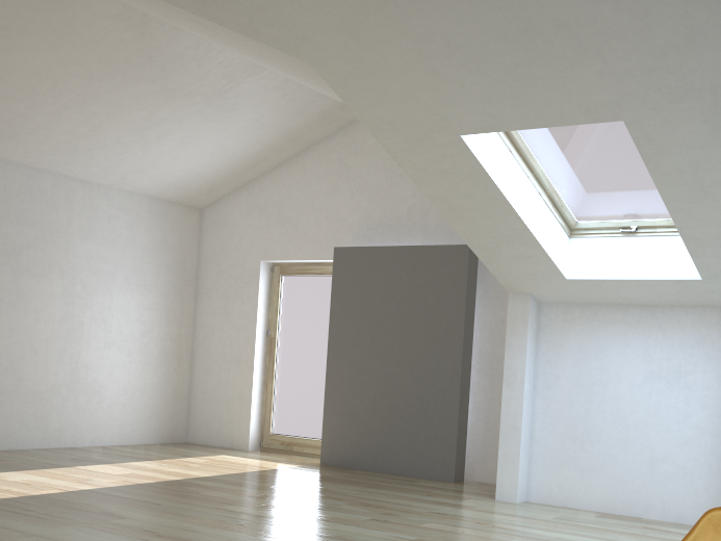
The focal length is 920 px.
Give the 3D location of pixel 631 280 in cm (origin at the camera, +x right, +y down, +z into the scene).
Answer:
(201, 7, 676)

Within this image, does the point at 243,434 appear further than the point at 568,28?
Yes

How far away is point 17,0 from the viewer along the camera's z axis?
7224 mm

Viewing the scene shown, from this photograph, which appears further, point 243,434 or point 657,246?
point 243,434

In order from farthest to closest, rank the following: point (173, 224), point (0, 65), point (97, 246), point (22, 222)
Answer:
point (173, 224) > point (97, 246) > point (22, 222) > point (0, 65)

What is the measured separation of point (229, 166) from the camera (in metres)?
10.4

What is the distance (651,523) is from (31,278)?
6363 mm

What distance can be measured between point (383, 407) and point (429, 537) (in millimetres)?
3472

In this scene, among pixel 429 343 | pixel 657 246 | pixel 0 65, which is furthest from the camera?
pixel 429 343

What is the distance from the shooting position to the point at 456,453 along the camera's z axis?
334 inches

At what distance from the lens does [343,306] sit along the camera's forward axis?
9468 mm

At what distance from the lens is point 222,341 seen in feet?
35.6

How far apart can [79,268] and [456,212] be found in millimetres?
4864

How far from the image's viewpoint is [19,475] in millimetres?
7387

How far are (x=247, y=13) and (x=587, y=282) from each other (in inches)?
128

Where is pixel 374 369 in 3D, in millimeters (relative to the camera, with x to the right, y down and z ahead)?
(133, 986, 9149)

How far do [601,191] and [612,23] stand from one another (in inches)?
86.4

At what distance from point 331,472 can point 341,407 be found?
2.69ft

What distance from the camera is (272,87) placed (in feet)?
29.9

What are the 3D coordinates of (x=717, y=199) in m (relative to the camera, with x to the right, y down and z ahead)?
(2.16, -0.44, 5.51)

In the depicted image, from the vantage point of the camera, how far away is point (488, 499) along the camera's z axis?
24.3ft

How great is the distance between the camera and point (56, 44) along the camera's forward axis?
25.6ft

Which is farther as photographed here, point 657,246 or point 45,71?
point 45,71
